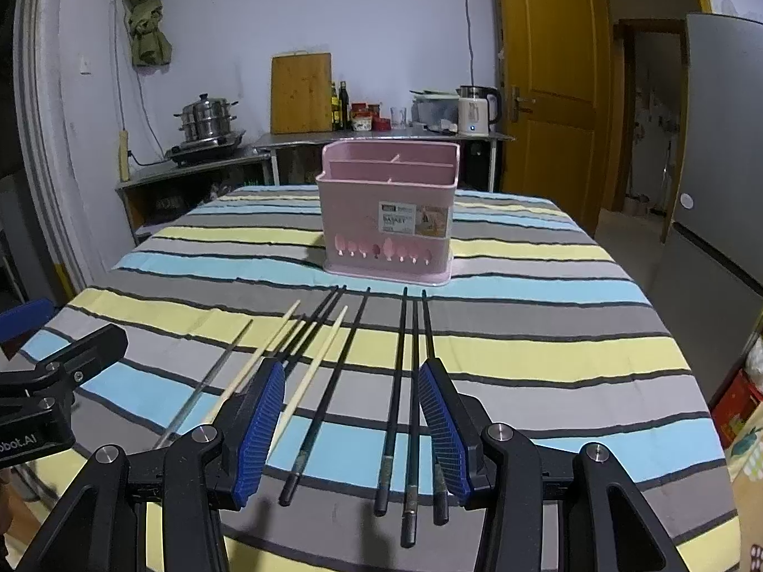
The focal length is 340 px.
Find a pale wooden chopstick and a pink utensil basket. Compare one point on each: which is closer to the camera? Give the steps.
Pale wooden chopstick: pixel (235, 381), depth ≈ 25.5 cm
Pink utensil basket: pixel (386, 195), depth ≈ 32.9 cm
Comparison: 25.5 < 32.9
Closer: pale wooden chopstick
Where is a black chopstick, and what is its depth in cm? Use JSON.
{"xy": [386, 466], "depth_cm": 18.9}
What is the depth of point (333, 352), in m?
0.282
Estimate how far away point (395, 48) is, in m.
1.505
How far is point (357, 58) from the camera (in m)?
1.522
